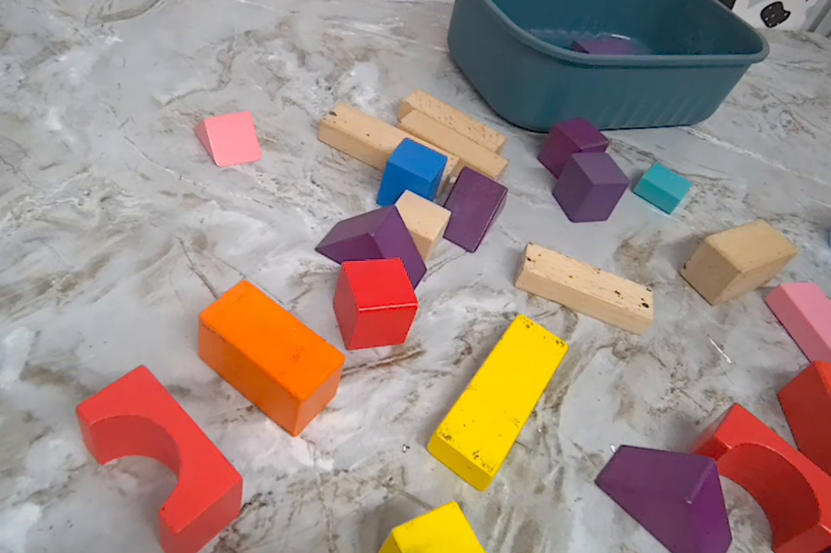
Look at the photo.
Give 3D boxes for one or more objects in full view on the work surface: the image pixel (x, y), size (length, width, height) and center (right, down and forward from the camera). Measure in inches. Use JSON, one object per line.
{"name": "orange block", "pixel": [283, 367], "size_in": [2.3, 1.1, 1.2], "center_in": [-2.4, 1.4, 9.4]}

